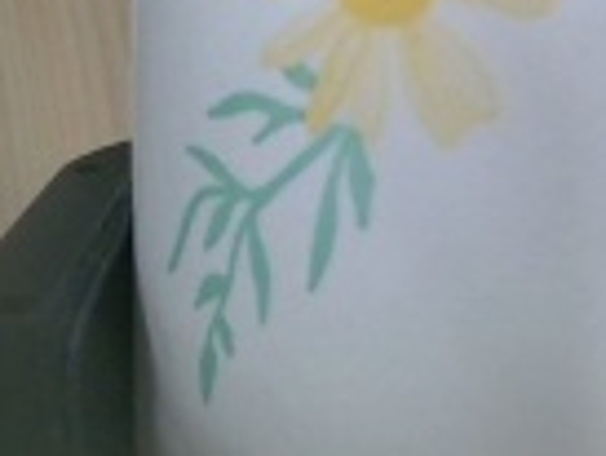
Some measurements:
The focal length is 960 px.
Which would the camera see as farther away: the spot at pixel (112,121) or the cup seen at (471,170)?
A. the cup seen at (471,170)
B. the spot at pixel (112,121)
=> B
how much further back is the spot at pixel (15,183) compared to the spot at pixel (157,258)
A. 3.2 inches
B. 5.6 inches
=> B
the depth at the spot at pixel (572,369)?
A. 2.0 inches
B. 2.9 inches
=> A
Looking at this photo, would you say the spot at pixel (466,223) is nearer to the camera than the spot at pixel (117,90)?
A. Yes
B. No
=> A
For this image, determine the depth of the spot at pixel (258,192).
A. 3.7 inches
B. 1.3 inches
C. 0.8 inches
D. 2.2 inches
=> D
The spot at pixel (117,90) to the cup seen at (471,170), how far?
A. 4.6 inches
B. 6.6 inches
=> B
